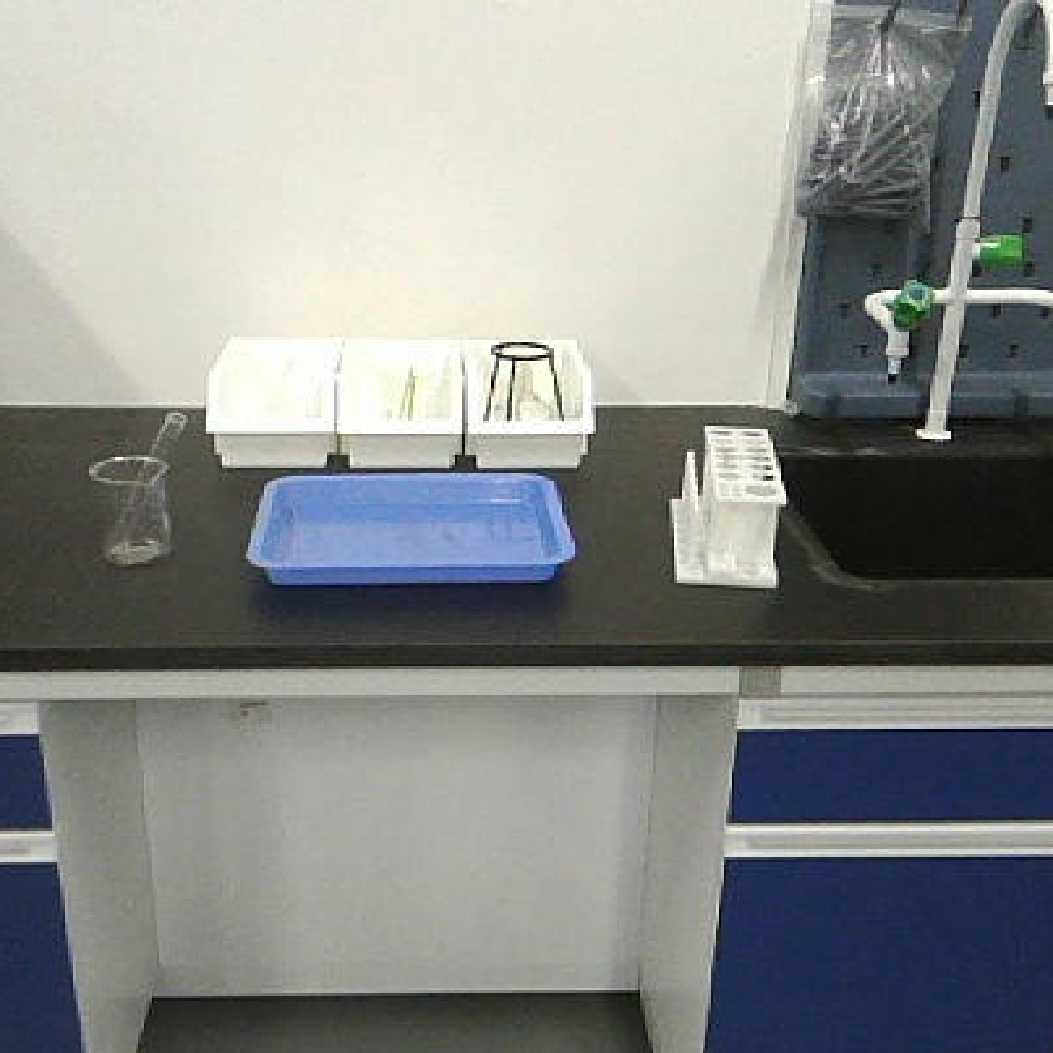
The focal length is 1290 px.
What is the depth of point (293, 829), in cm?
171.1
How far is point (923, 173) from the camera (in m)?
1.704
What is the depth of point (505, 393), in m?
1.708
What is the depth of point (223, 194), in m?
1.728
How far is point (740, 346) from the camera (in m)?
1.800
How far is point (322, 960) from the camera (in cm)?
180.4
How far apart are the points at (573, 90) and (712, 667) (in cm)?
86.9
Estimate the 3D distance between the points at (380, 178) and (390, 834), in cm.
87.9
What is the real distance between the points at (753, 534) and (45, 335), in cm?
106.8
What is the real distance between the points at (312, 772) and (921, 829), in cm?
75.0
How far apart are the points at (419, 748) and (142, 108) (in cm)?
92.2
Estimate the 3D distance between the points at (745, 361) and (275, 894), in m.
0.987
